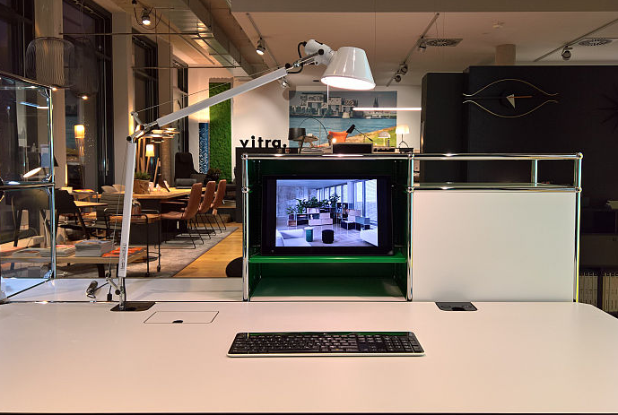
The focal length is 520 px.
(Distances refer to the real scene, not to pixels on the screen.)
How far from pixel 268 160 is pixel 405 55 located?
28.1ft

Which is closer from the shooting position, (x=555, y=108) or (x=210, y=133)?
(x=555, y=108)

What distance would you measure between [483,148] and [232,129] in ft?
34.8

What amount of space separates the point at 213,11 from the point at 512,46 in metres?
5.94

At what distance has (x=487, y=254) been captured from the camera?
195 centimetres

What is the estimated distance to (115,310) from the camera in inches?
70.8

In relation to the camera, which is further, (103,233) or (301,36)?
(301,36)

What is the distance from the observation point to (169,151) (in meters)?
14.1

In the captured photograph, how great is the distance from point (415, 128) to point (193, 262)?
33.8 ft

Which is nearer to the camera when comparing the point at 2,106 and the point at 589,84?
the point at 2,106

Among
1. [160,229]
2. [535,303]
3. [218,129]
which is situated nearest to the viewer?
[535,303]

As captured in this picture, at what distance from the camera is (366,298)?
77.1 inches

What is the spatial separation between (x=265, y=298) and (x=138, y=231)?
5851 mm

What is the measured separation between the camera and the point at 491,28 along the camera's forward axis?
7944mm

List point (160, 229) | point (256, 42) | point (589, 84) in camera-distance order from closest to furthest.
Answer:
point (589, 84) < point (160, 229) < point (256, 42)

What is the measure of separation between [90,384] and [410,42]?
8.74 metres

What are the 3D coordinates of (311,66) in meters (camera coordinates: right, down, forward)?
(0.06, -3.00, 10.99)

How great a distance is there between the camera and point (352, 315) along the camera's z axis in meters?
1.73

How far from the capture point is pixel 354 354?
4.47ft

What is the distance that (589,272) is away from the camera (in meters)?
4.49

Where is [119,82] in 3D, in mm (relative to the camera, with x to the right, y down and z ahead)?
(-4050, -2688, 11044)

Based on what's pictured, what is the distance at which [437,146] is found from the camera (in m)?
6.43

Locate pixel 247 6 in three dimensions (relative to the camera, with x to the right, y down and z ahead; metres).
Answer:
(-0.86, -2.78, 7.13)
